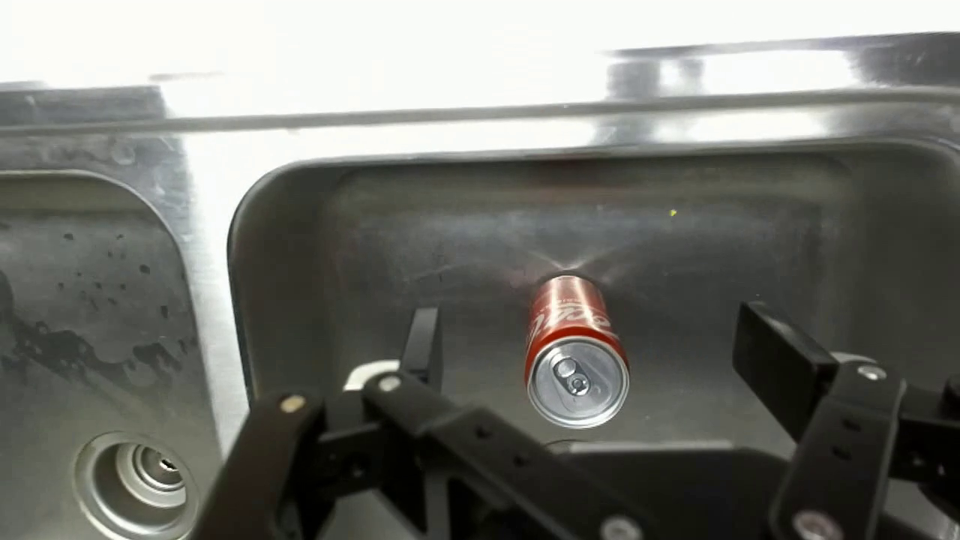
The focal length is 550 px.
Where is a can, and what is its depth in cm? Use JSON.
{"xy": [566, 319], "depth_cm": 30.5}
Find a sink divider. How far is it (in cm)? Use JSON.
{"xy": [205, 301], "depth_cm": 27.4}
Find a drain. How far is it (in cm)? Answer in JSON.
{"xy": [139, 484], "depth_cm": 48.1}
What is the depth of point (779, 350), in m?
0.136
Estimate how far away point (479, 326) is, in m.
0.394
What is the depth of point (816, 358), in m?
0.126
